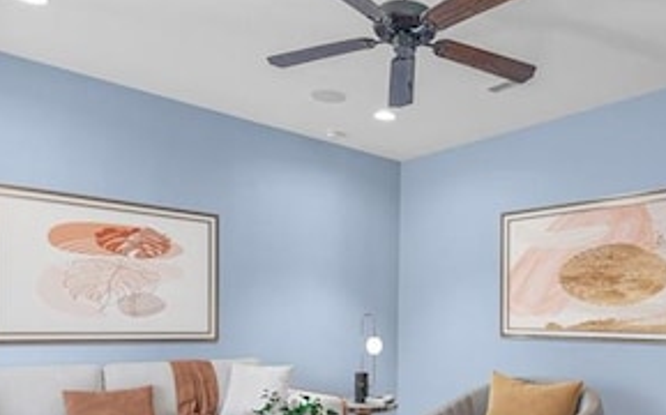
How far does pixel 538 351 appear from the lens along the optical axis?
413cm

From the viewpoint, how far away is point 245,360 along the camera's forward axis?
4443 mm

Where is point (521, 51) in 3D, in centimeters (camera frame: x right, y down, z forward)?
(106, -85, 337)

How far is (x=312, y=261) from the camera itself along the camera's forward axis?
200 inches

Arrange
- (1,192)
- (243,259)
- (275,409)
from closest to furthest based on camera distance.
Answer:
(275,409) < (1,192) < (243,259)

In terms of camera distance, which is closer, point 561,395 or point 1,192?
point 561,395

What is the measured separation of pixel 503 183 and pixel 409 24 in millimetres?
2453

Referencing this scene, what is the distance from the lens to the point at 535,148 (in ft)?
14.7

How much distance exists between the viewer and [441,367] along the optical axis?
4.95m

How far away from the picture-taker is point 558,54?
11.0ft

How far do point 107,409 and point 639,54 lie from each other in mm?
3589

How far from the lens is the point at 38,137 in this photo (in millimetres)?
4112

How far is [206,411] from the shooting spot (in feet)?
13.2

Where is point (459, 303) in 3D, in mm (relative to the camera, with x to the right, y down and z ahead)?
(1067, 799, 4884)

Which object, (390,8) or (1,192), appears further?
(1,192)

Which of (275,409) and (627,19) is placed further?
(627,19)

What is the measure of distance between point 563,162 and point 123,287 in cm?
310

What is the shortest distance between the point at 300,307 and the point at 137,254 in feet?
4.27

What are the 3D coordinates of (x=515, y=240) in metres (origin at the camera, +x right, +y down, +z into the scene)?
(1.39, 0.25, 4.44)

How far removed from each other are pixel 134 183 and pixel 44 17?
1.14 metres

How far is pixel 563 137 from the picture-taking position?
14.0ft

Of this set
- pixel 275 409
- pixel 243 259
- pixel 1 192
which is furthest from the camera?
pixel 243 259

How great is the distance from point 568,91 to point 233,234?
2577mm
